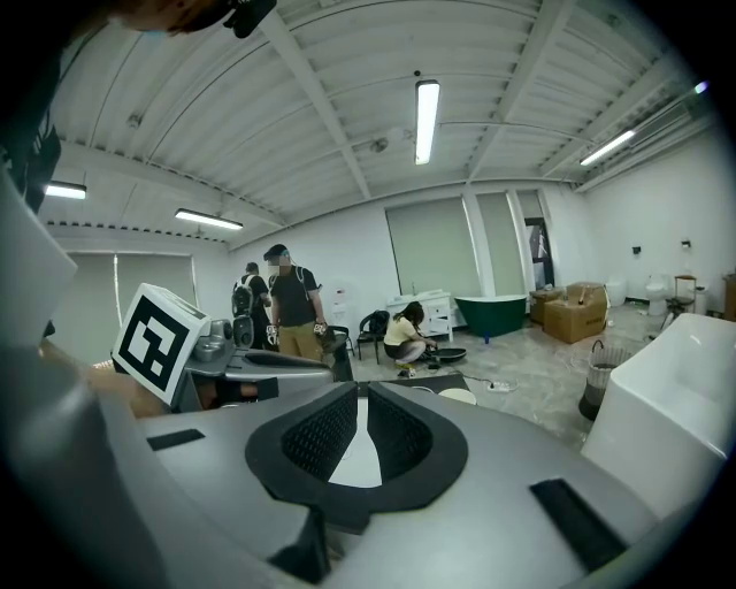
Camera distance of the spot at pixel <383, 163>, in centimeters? 225.8 centimeters
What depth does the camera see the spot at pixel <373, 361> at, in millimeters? 2483 millimeters
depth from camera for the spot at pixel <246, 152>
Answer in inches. 57.0 inches
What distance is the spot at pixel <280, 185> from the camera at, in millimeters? 2293 millimeters
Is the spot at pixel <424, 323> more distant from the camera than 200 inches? No
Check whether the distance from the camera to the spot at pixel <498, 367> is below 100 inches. Yes
